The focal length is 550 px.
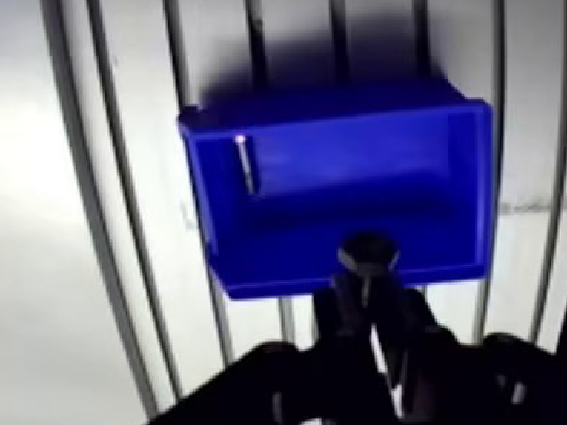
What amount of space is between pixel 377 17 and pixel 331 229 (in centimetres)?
13.6

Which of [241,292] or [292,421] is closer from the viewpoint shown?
[292,421]

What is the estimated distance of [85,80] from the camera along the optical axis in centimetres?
33.7

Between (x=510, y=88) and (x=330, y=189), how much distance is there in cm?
13.6

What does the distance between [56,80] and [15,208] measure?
104 mm

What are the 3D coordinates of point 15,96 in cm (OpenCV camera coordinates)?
(-17.7, -7.9, 32.9)

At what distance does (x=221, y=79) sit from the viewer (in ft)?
1.093

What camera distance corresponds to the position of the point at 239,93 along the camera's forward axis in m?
0.337

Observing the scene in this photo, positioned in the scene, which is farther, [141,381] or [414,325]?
[141,381]

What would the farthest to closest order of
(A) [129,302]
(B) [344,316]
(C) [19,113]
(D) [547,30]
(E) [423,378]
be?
(A) [129,302], (C) [19,113], (D) [547,30], (B) [344,316], (E) [423,378]

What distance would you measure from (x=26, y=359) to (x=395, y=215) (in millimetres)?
331

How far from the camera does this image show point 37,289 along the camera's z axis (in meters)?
0.396

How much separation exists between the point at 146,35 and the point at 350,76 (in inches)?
5.04

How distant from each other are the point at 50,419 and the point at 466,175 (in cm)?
42.2

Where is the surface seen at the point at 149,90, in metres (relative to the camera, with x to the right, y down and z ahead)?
(-0.085, -0.078, 0.338)

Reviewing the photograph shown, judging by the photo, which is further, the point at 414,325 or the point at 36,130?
the point at 36,130

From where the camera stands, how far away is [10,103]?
33.1 cm

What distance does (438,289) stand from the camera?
15.36 inches

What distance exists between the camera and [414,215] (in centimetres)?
35.7

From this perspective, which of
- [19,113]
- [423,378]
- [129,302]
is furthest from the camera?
[129,302]

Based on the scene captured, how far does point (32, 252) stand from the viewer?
1.251ft

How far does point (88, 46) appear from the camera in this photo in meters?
0.327

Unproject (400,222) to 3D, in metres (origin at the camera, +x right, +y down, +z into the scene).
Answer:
(0.076, 0.006, 0.353)
